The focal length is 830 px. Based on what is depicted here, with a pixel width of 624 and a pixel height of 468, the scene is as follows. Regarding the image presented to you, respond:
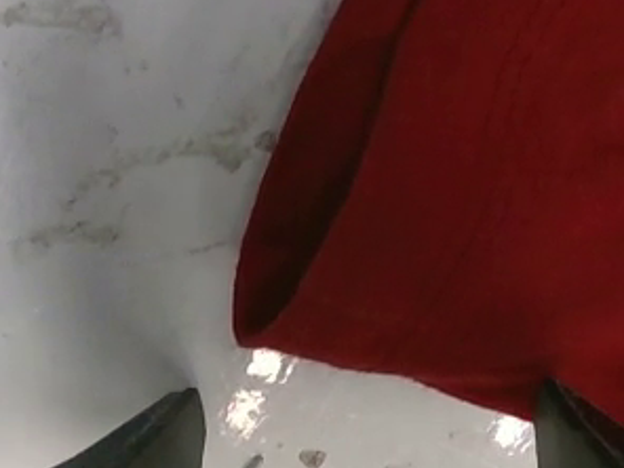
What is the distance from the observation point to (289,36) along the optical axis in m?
0.13

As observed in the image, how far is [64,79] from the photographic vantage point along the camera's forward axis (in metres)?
0.13

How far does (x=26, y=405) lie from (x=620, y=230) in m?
0.11

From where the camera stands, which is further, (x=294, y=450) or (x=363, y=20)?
(x=294, y=450)

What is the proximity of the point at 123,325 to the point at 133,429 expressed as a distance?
27 millimetres

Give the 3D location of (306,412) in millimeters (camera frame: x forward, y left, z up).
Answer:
(156, 1, -34)

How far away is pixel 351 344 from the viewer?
0.14m

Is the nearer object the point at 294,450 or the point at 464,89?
the point at 464,89

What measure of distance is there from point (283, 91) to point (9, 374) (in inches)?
2.64

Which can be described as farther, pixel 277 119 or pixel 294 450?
pixel 294 450

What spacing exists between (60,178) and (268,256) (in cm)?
3.5

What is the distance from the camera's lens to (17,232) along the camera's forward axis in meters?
0.13

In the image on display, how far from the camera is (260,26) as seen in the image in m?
0.13

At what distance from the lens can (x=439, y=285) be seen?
0.463ft

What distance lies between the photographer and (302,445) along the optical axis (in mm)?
159

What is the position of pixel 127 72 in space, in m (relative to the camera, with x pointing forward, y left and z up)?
(0.127, 0.027, 0.024)

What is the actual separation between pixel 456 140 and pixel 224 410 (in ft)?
0.21

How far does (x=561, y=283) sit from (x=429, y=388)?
34mm

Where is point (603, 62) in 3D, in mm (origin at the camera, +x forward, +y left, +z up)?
(133, -47, 28)

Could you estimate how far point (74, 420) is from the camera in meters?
0.15

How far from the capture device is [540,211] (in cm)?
14.0
